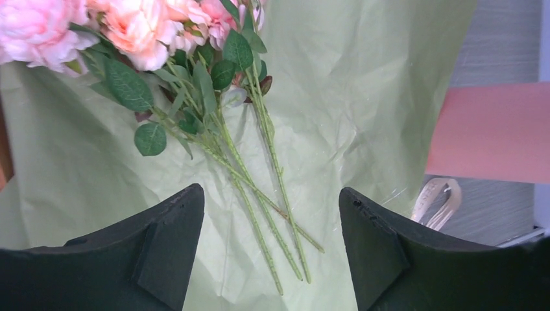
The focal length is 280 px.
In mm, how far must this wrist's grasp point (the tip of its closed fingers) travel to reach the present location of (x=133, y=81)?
170

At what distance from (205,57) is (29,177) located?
0.637 feet

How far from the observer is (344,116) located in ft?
1.33

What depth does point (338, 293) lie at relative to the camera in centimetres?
44.1

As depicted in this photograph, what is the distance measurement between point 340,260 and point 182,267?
0.37 metres

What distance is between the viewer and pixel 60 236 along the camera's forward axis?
219mm

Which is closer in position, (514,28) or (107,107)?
(107,107)

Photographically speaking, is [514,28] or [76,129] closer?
[76,129]

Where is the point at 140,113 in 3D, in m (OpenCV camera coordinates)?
(-0.128, -0.042, 0.265)

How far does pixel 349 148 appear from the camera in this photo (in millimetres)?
411

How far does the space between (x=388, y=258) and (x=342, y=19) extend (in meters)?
0.37

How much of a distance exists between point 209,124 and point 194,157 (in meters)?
0.05

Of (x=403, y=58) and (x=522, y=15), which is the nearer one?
(x=403, y=58)

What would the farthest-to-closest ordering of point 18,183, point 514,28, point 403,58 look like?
point 514,28 > point 403,58 > point 18,183

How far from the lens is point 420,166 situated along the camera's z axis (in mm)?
357

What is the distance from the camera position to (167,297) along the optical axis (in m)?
0.10

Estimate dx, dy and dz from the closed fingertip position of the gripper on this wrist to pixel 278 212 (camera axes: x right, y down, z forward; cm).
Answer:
(0.8, 5.8, 23.7)

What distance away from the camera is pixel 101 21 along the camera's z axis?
0.23 metres

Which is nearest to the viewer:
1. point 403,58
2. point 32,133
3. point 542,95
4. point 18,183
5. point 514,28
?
point 18,183

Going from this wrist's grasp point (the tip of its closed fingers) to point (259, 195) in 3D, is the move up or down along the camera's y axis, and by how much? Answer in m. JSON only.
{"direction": "down", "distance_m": 0.032}

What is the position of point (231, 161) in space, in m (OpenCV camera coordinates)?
(-0.055, 0.005, 0.356)

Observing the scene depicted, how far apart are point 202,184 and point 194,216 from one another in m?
0.22

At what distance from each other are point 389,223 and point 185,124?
24.8 cm

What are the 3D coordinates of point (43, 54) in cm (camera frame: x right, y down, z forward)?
(-18.2, -8.2, 21.9)

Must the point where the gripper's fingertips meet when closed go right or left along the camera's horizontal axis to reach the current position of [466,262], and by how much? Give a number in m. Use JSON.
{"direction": "right", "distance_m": 0.037}

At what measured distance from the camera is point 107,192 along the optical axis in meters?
0.27

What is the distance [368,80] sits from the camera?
15.27 inches
